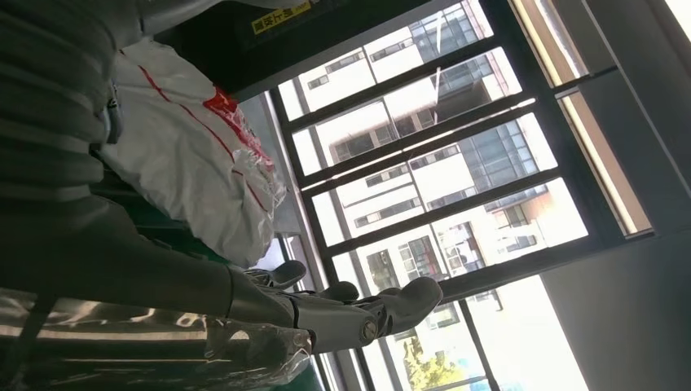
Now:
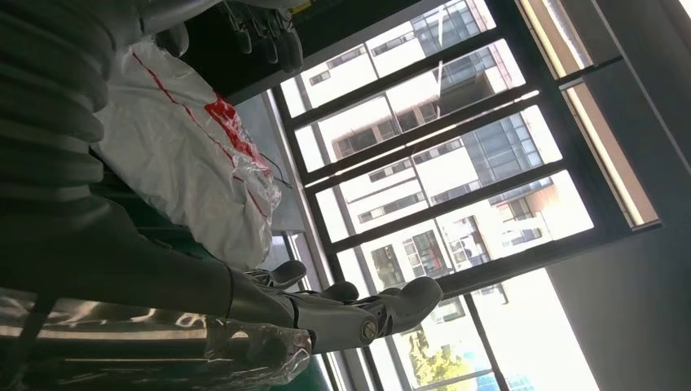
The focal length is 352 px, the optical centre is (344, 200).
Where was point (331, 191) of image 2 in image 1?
[327, 195]
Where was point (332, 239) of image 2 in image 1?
[328, 243]
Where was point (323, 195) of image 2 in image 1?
[320, 198]
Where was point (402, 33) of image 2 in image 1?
[401, 40]
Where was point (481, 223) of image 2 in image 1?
[476, 229]
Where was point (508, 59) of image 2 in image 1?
[505, 67]
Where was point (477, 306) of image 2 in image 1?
[472, 313]
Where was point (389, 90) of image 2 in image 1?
[386, 95]
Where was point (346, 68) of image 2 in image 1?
[345, 72]
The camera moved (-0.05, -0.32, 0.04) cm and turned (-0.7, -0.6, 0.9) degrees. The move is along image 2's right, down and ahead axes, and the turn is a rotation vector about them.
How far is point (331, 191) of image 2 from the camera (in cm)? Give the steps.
Match in image 1: (327, 195)
Lens distortion: small
Without the rotation = (327, 195) rotated by (0.7, 0.6, -0.9) degrees = (331, 191)
Parallax in x = 331 - 331 = 0 px, too small to triangulate
Depth ~ 280.3 cm
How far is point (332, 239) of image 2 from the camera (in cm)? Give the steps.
Match in image 1: (328, 243)
Lens distortion: small
Without the rotation = (328, 243) rotated by (0.7, 0.6, -0.9) degrees = (332, 239)
Parallax in x = 332 - 332 = 0 px, too small to triangulate
Depth ~ 277.8 cm
